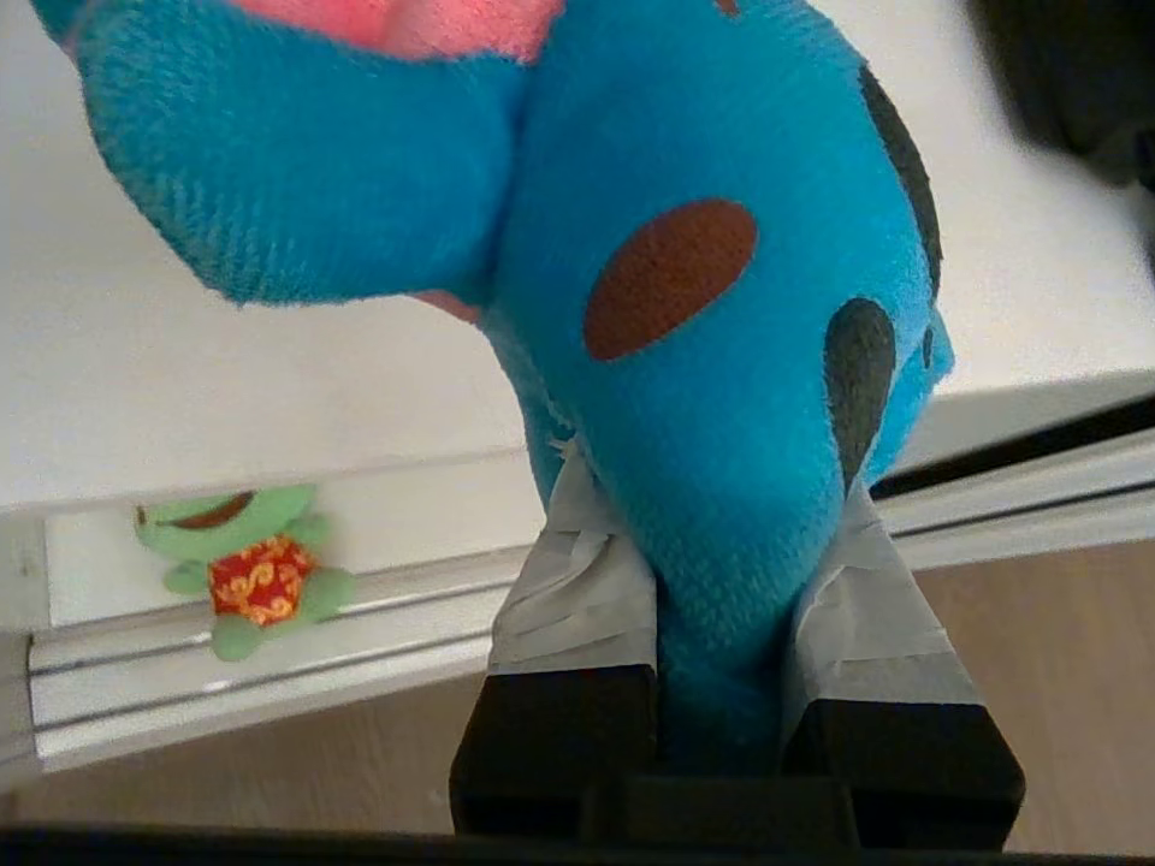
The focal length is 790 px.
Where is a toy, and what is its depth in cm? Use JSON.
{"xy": [243, 539], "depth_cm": 59.0}
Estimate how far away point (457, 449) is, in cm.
28.2
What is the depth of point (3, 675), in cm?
53.8
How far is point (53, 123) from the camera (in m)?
0.263
